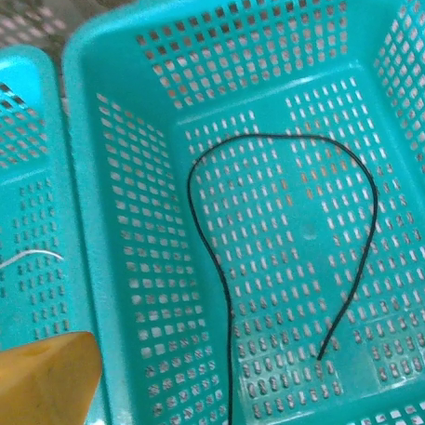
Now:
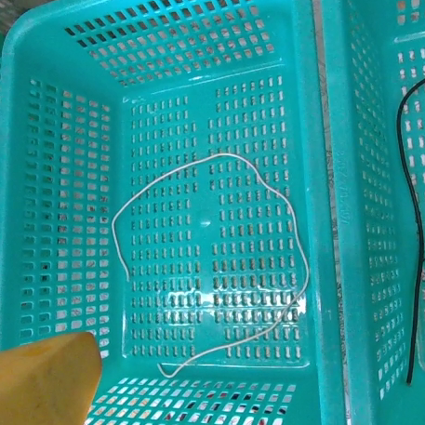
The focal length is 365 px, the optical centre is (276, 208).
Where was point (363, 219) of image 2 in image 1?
[126, 293]
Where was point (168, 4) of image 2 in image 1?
out of view
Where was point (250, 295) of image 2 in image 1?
hidden
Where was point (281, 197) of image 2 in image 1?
hidden
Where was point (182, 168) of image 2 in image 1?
out of view
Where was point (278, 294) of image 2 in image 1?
hidden
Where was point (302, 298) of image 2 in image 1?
hidden
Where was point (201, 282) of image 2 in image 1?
hidden
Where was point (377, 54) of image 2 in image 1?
[160, 136]
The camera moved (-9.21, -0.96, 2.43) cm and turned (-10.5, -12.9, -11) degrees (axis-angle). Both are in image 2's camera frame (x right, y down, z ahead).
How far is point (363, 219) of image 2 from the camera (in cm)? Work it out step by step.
Match in image 1: (126, 293)
Lens distortion: small
Corrected for the turn = (126, 293) rotated by (10.5, 12.9, 11) degrees = (211, 202)
Disparity in x = 211 - 363 = -152 px
Pixels from centre = 211 - 276 = -65 px
Depth = (focal length · move right - pixels from centre · move ahead) / disparity = (365 · (-9.21) - (-65) · 2.43) / (-152) = (-3361.65 - (-157.95)) / (-152) = -3203.7 / (-152) = 21.1 cm
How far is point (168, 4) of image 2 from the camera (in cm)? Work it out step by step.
Match in image 1: out of view, so can't triangulate
Estimated depth ≈ 28.7 cm
